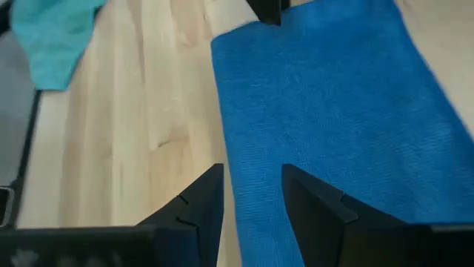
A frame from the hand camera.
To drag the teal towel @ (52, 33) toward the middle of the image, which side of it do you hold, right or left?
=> right
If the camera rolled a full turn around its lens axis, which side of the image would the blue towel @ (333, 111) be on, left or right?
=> right
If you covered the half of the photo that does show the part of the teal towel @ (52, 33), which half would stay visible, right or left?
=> right
